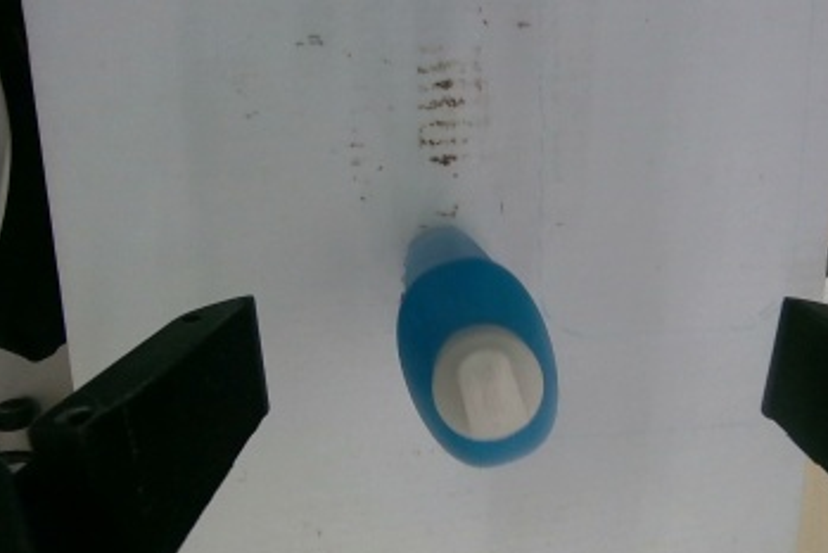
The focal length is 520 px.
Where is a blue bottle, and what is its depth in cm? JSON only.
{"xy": [473, 335], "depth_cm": 15.0}
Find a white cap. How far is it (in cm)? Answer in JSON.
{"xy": [487, 371], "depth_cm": 14.0}
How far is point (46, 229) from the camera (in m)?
0.328
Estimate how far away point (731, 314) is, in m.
0.354
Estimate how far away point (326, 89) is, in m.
0.311
